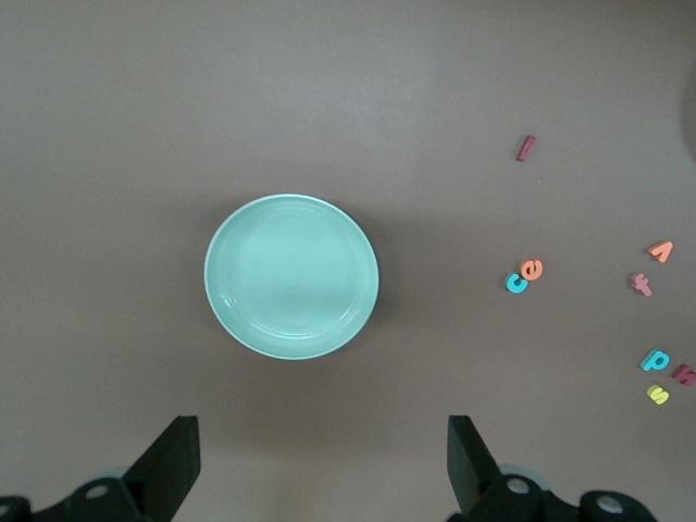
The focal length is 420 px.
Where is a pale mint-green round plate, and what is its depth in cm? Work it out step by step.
Pixel: (294, 274)
Endpoints: (204, 277), (377, 277)
Span in the image = 377 - 204 = 173 px
Physical span ≈ 19.7 cm
Depth = focal length · physical span / span in the image = 420 · 19.7 / 173 = 47.8 cm
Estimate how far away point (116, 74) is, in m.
0.441
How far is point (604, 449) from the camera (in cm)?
58.5
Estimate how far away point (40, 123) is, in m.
0.452
